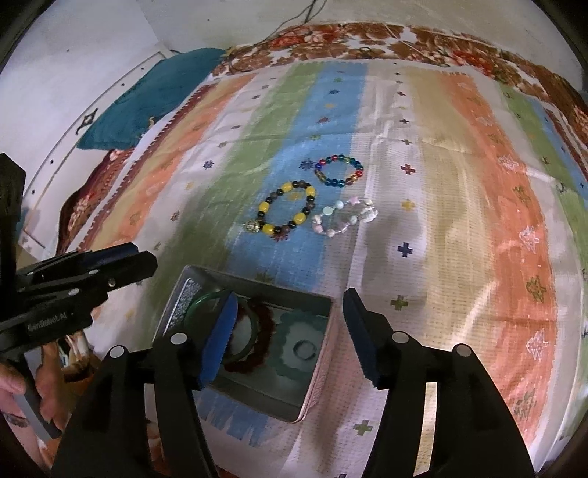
sensor-to-point (x=391, y=279) distance (millimetres):
201
range to point (x=348, y=308) (millimetres):
104
point (x=326, y=406) depth estimate (millimetres):
155
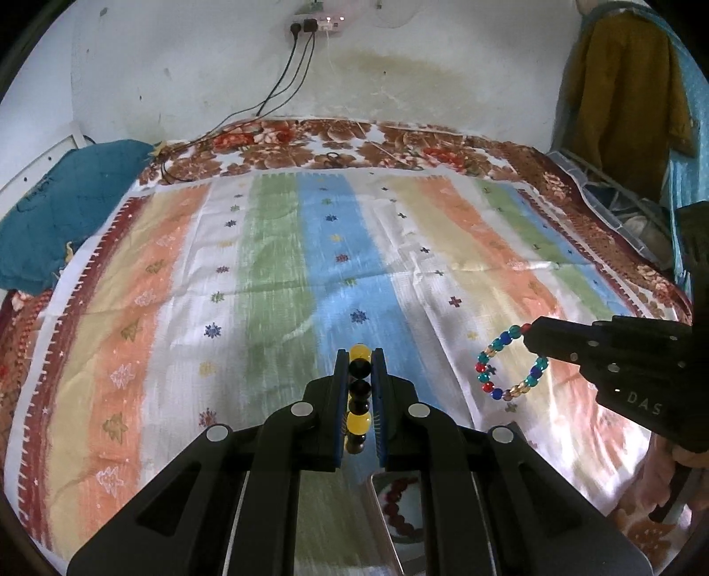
sensor-to-point (x=266, y=239) distance (millimetres):
436
range to point (x=411, y=206) (millimetres):
562
point (x=574, y=165) depth estimate (millimetres):
870
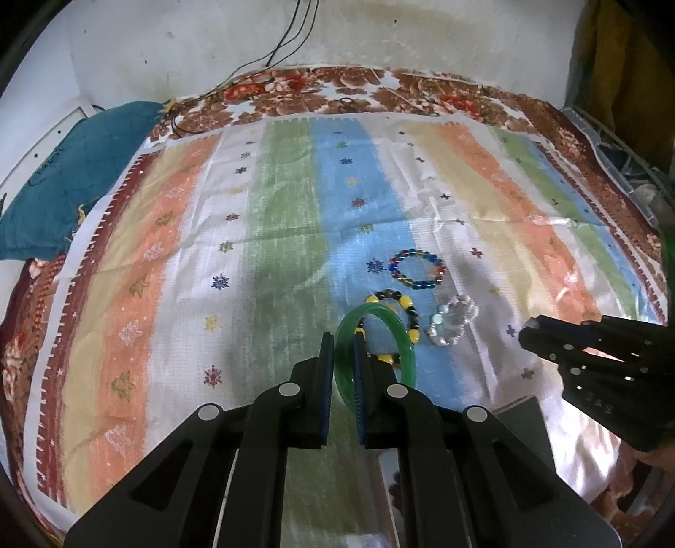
sensor-to-point (x=259, y=82) distance (millimetres):
644
range to point (x=360, y=414) (millimetres):
71
point (x=272, y=366) depth estimate (millimetres):
232
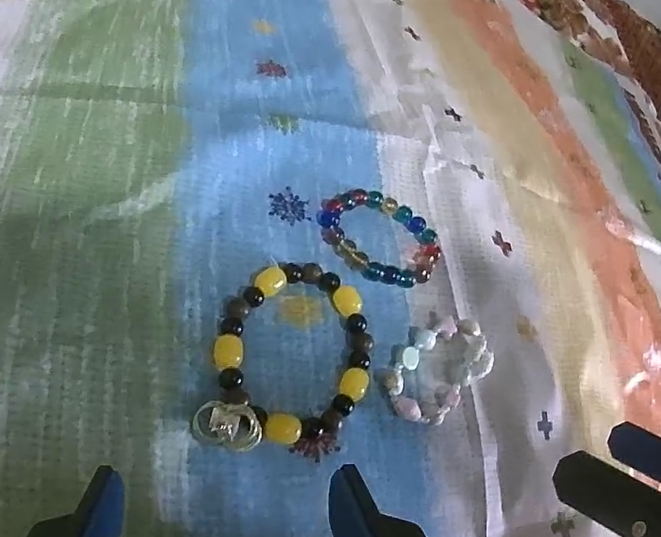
sensor-to-point (x=547, y=428) distance (millimetres):
254
range to point (x=44, y=83) (millimetres):
234
point (x=469, y=310) depth estimate (millimetres):
269
